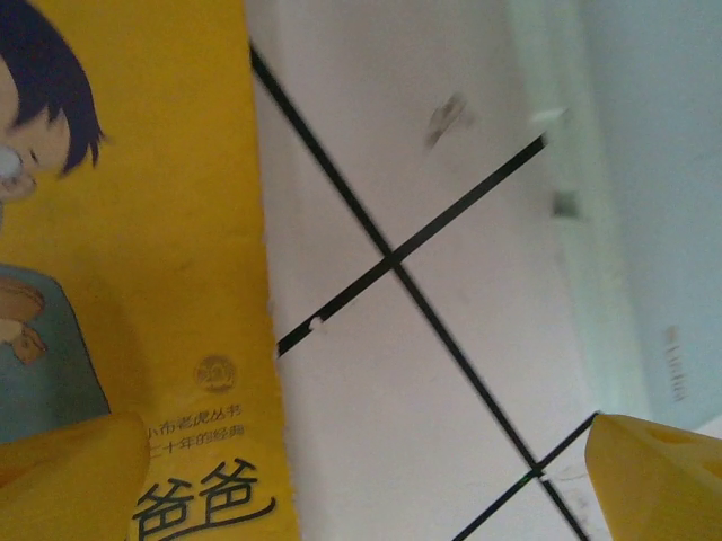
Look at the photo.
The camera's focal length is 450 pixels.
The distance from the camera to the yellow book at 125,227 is 10.1 centimetres.
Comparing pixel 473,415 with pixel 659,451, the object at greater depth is pixel 473,415.
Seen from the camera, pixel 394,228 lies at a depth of 13.0 centimetres.
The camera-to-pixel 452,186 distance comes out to 13.3 centimetres.
